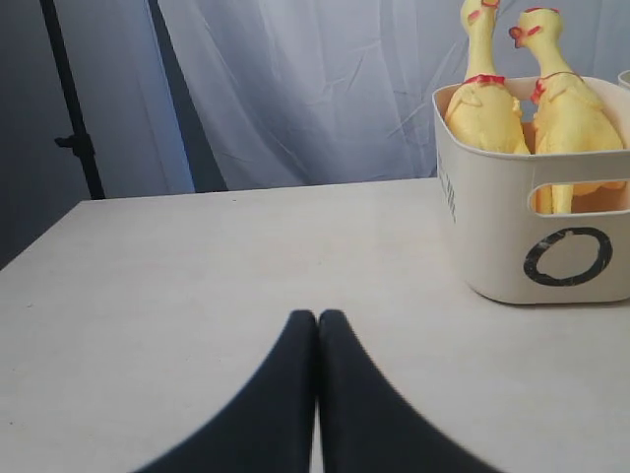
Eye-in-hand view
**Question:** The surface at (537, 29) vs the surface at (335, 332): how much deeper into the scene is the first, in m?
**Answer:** 0.469

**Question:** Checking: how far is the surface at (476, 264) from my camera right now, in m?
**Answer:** 0.426

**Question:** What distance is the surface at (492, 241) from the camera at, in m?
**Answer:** 0.402

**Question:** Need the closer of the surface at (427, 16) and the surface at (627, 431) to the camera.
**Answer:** surface at (627, 431)

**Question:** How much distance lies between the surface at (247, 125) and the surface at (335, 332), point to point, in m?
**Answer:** 0.863

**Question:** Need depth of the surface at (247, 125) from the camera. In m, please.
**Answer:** 0.932

